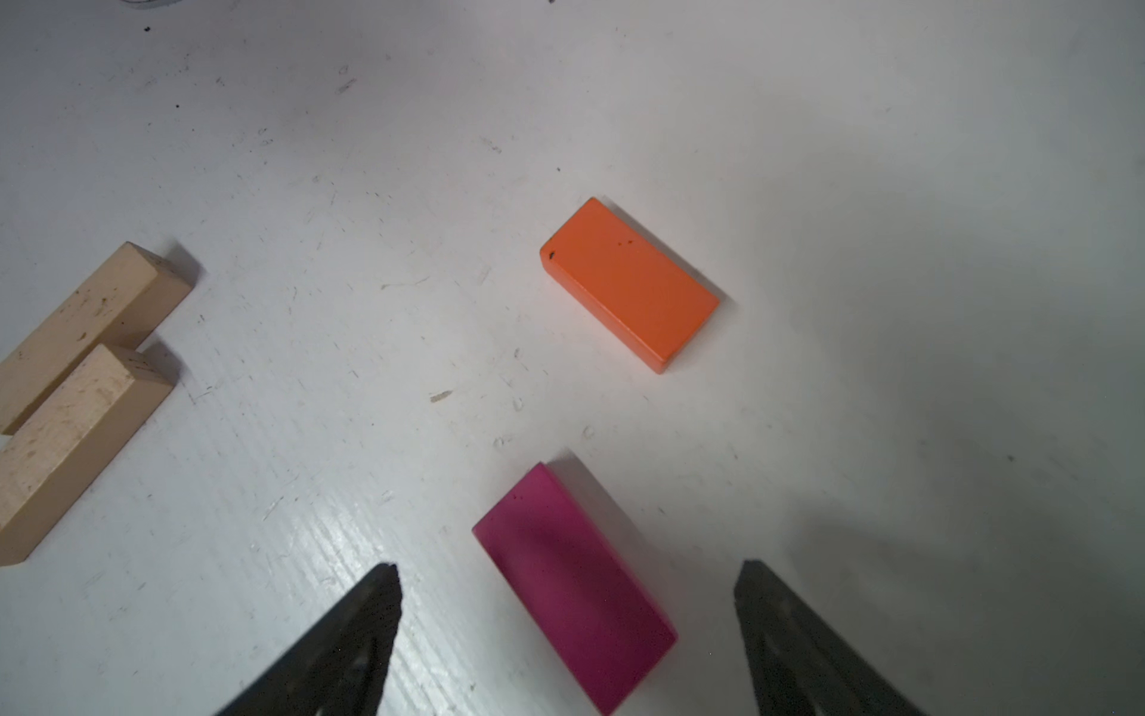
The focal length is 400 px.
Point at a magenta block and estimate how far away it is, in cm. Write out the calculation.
Location: (573, 586)
Edges: (535, 619), (617, 555)
Span in pixels = √((617 - 535)² + (619 - 555)²) = 104 px
Actual span ≈ 3.0 cm
Distance from the camera = focal length × actual span / span in pixels = 400 × 3.0 / 104 = 11.5 cm
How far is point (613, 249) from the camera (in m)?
0.143
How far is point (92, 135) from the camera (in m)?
0.203
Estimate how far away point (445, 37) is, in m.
0.200
